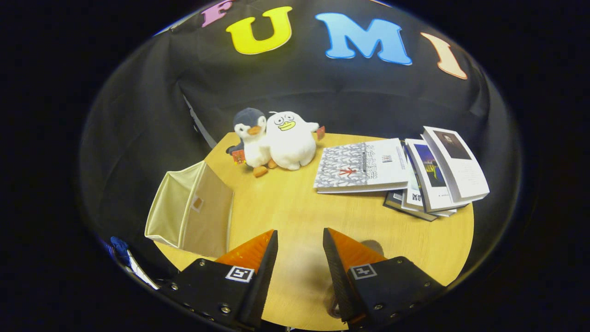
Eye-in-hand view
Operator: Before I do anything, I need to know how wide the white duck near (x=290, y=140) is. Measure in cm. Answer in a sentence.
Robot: Side to side, the width of the white duck near (x=290, y=140) is about 14.8 cm.
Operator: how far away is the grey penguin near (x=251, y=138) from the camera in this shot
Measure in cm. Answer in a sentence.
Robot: The grey penguin near (x=251, y=138) is at a depth of 42.8 cm.
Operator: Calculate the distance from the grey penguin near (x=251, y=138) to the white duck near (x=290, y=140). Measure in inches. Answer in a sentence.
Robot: Going straight from the grey penguin near (x=251, y=138) to the white duck near (x=290, y=140) covers 4.7 in.
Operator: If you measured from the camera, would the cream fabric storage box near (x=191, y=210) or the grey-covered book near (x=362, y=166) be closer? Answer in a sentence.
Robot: Between the cream fabric storage box near (x=191, y=210) and the grey-covered book near (x=362, y=166), the one more in the foreground is the cream fabric storage box.
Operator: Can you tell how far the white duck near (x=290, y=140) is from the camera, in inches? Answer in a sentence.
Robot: The range from the camera to the white duck near (x=290, y=140) is 16.5 in.
